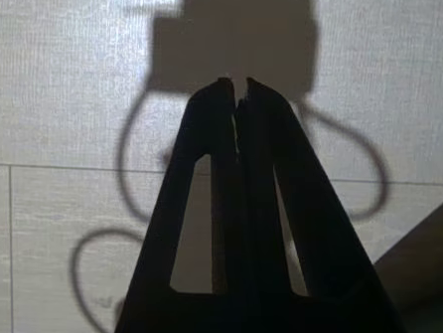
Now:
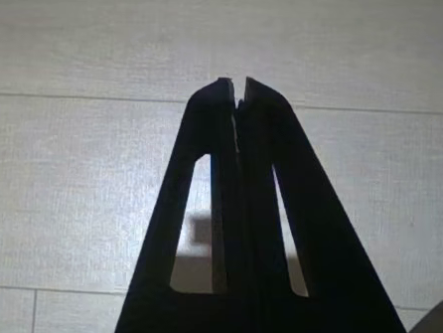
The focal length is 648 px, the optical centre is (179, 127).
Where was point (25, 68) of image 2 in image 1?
out of view
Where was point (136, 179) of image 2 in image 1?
[121, 35]
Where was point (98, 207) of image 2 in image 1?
[76, 70]
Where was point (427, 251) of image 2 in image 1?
out of view
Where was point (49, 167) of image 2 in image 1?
[12, 21]
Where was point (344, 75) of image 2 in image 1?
out of view
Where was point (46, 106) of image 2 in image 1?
out of view
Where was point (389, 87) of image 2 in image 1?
out of view
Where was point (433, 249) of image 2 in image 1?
out of view
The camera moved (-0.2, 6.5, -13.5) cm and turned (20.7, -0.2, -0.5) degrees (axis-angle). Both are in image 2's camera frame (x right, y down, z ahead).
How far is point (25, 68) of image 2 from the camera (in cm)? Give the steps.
In image 1: out of view, so can't triangulate
Estimated depth: about 68.6 cm
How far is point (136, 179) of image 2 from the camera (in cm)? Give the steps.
In image 1: (121, 35)
Lens distortion: small
Without the rotation = (121, 35) rotated by (-20.7, 0.2, 0.5) degrees = (122, 272)
Disparity in y = 272 - 179 = 93 px
Pixels from centre = 272 - 127 = 145 px
Depth = (focal length * move down - pixels from centre * move ahead) / disparity = (648 * 6.5 - 145 * (-13.5)) / 93 = (4212 - (-1957.5)) / 93 = 6169.5 / 93 = 66.3 cm
